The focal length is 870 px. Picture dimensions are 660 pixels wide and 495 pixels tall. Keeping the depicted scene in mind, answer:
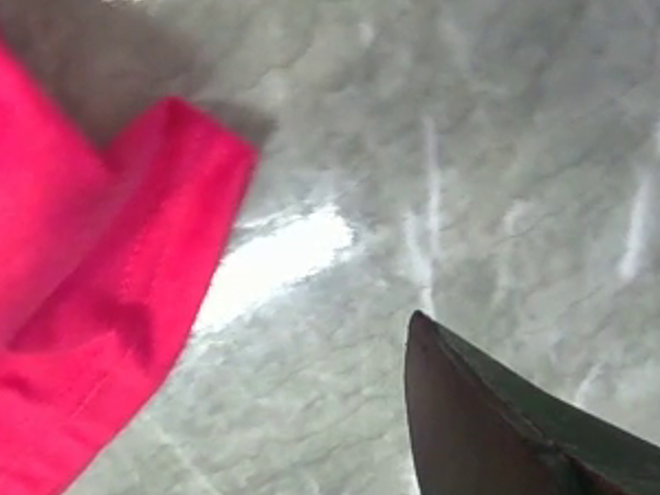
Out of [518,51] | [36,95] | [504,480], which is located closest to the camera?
[504,480]

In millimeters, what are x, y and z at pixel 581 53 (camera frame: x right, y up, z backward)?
(51, 40, -185)

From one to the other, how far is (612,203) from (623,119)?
0.061 feet

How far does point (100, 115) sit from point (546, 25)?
0.331ft

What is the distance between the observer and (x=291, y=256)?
209 millimetres

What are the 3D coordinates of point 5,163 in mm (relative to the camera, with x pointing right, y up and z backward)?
(-66, 17, -170)

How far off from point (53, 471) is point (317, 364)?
84 millimetres

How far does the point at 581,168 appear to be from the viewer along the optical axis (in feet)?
0.64

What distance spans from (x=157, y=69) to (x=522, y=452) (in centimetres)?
13.2

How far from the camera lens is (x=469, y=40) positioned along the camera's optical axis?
0.19m

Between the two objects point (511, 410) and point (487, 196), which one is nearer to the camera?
point (511, 410)

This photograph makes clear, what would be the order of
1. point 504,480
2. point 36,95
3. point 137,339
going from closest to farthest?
point 504,480
point 36,95
point 137,339

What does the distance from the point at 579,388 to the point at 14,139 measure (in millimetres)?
142

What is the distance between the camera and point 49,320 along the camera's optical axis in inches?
7.95

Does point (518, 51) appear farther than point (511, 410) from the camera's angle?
Yes

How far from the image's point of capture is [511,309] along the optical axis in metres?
0.21

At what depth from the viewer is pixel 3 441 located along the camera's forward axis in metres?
0.23

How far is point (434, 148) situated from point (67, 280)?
91mm

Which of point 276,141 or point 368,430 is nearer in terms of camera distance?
point 276,141

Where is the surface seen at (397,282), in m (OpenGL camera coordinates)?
(0.015, -0.008, -0.209)

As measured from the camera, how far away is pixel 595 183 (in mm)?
195

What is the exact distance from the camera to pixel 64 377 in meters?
0.22

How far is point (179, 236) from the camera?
0.681 ft
